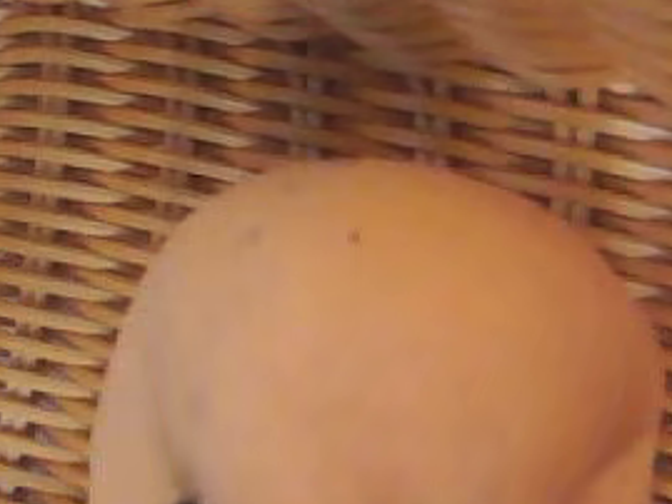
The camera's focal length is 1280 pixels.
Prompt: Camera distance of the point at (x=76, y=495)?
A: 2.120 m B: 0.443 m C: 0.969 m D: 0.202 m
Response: D

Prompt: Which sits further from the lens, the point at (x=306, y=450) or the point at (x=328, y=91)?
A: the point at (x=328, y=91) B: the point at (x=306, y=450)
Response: A

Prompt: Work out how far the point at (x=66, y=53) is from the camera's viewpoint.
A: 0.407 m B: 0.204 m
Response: B

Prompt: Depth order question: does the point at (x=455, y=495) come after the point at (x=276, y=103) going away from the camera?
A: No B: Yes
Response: A

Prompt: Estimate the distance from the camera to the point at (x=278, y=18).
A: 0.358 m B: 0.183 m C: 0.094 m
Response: B

